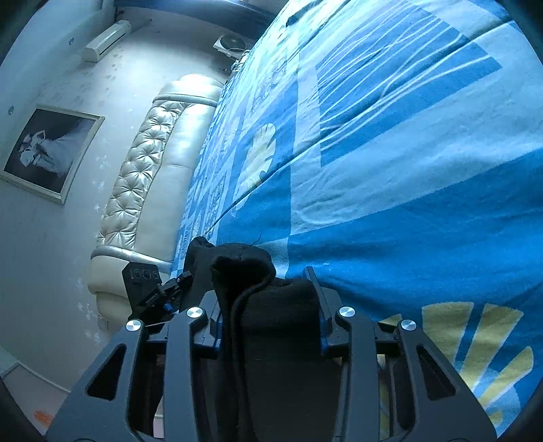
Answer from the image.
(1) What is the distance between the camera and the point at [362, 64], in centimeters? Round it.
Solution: Close to 13 cm.
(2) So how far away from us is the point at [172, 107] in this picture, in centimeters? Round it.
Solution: The point at [172, 107] sits about 135 cm away.
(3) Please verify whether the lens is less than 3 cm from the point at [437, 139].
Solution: no
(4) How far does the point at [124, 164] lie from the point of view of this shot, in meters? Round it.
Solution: Looks like 1.19 m.
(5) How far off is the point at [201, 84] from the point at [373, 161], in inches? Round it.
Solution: Close to 74 in.
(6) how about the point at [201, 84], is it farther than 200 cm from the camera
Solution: no
